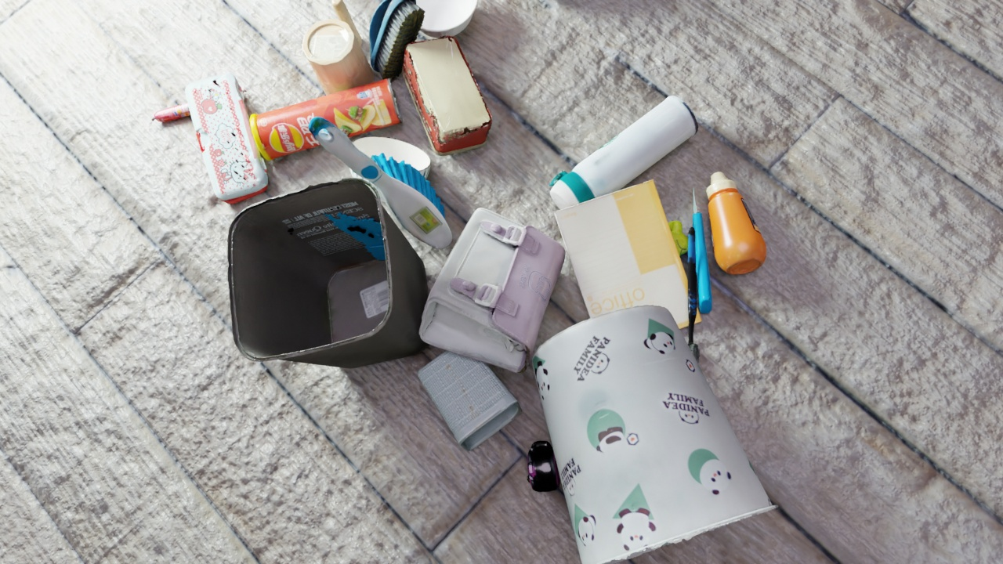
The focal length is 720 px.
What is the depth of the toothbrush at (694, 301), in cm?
96.3
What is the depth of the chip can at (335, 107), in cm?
107.9
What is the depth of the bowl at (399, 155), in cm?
103.6
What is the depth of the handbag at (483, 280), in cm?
93.3
